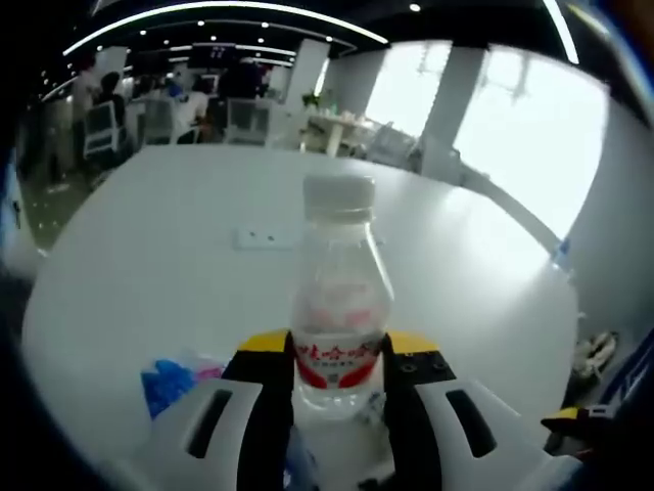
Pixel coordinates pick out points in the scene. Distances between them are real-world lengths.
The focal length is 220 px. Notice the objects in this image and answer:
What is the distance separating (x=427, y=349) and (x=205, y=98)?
2.596 m

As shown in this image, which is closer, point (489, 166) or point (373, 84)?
point (489, 166)

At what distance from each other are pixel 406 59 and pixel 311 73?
2.544m

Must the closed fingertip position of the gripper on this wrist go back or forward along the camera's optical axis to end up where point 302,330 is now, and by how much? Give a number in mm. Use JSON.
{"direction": "back", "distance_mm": 32}

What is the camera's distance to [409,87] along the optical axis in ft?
9.114

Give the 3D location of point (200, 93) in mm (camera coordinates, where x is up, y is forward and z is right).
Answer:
(1507, 1533, -1394)

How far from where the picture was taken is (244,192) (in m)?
0.460

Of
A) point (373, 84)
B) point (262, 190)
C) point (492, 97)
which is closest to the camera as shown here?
point (262, 190)

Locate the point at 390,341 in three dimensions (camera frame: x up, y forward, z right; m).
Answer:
(-0.048, 0.092, 0.026)

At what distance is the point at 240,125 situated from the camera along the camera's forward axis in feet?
5.107

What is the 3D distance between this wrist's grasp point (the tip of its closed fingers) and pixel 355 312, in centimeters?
4.2

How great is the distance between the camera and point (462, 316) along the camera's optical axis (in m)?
0.331

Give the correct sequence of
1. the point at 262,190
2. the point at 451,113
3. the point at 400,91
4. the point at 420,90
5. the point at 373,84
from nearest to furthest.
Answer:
the point at 262,190, the point at 451,113, the point at 420,90, the point at 400,91, the point at 373,84

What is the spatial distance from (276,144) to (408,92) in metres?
2.470

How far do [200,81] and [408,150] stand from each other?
270.5 centimetres

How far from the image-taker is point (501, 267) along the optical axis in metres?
0.543

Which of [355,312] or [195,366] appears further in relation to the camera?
[195,366]

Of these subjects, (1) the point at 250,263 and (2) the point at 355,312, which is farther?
(1) the point at 250,263

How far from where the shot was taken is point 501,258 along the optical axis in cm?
60.1

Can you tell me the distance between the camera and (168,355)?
156mm

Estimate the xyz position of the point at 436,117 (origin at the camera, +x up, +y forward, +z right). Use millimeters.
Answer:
(1682, 2405, 1390)

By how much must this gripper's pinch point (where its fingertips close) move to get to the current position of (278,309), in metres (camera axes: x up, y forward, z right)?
(-0.038, 0.134, -0.070)

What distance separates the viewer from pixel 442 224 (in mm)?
646

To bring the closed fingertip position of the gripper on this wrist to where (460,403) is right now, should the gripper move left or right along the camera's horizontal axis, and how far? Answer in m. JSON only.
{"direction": "right", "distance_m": 0.045}

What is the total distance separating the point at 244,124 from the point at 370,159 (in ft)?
4.460

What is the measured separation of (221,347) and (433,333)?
11.53 inches

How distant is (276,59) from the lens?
12.984 ft
